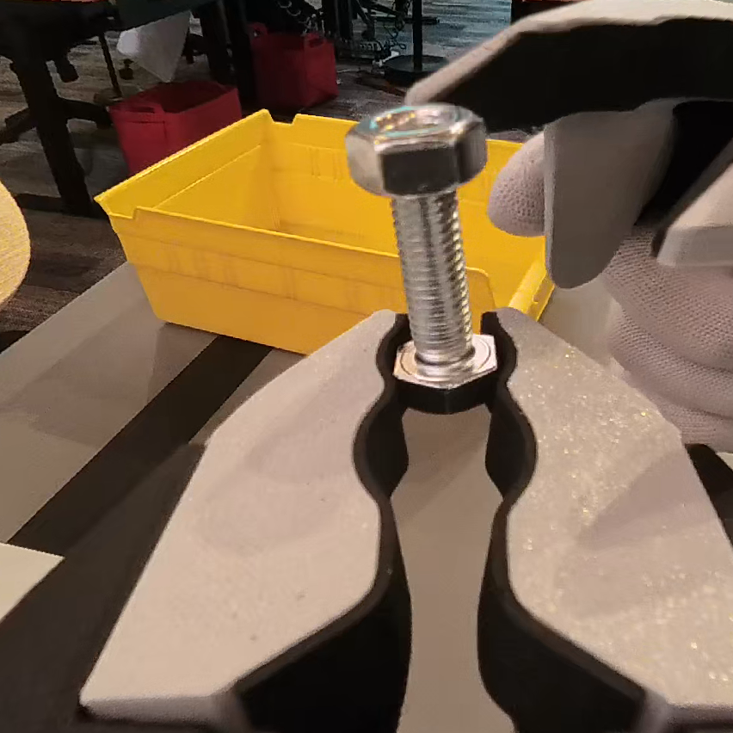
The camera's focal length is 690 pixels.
The real-world distance between the spot at pixel <132, 560> and the spot at pixel <388, 337> is approximately 54mm.
The spot at pixel <102, 673> sits 68mm from the camera.
The straight-line distance between the spot at pixel <715, 434> and the spot at pixel <286, 203> is 540mm.
Of the two, the spot at pixel <388, 337> and the spot at pixel <132, 560>, the farther is the spot at pixel <388, 337>.
The spot at pixel <715, 434> appears at a camera distance of 185mm.
